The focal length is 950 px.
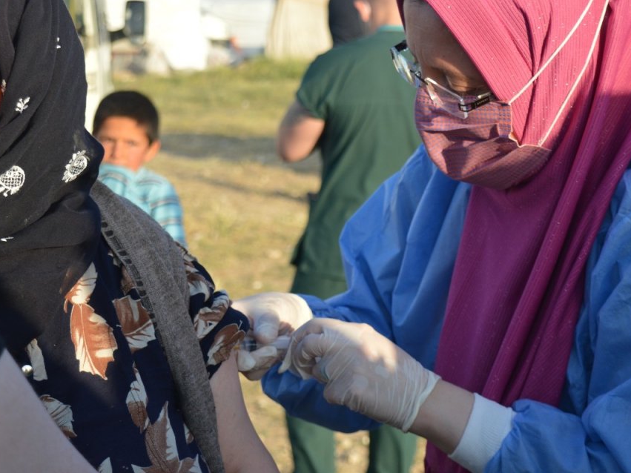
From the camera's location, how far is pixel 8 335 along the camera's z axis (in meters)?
1.54

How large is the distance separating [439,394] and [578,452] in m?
0.32

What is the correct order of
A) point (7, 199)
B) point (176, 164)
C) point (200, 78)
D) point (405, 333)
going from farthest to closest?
point (200, 78)
point (176, 164)
point (405, 333)
point (7, 199)

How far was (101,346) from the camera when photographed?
5.56ft

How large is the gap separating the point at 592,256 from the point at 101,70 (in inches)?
224

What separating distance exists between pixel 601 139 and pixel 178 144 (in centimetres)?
1243

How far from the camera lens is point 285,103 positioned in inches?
703

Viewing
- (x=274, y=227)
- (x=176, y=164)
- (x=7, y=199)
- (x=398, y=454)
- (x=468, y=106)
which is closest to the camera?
(x=7, y=199)

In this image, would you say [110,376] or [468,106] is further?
[468,106]

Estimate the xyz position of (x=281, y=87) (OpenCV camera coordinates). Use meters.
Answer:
(-0.72, -3.12, 19.97)

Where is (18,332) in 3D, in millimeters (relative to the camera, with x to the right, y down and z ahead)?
(-489, 158, 1552)

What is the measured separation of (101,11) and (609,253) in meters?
6.33

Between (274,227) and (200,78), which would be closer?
(274,227)

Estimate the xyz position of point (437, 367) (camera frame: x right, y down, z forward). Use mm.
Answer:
(299, 322, 2356)

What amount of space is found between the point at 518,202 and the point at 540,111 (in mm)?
233

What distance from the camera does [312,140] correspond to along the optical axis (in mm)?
4572

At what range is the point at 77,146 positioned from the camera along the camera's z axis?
1.70 meters

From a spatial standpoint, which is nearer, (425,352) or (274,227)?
(425,352)

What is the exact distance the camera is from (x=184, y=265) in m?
1.94

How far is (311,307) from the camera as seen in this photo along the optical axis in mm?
2644

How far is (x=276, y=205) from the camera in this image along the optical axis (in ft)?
33.3

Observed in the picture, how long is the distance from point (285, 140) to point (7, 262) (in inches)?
121

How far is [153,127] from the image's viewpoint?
14.6ft
